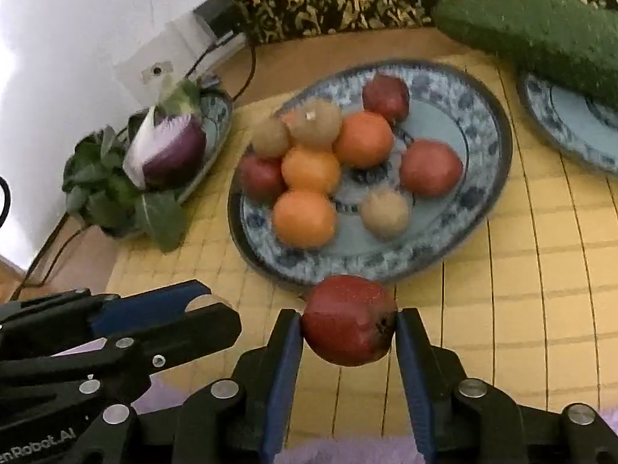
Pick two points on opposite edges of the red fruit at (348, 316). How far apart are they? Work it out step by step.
Real size ~ 2.9 cm
Edges: (337, 364), (359, 276)
Size in the image = sqrt((359 - 337)**2 + (364 - 276)**2) = 91 px
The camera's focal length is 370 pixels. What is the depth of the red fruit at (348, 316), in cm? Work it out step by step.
Distance from the camera = focal length * real size / size in the image = 370 * 2.9 / 91 = 11.8 cm
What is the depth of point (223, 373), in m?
0.18
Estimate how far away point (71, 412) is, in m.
0.07
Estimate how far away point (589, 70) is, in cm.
15.3
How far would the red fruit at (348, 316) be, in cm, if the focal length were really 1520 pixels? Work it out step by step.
Distance from the camera = focal length * real size / size in the image = 1520 * 2.9 / 91 = 48.4 cm
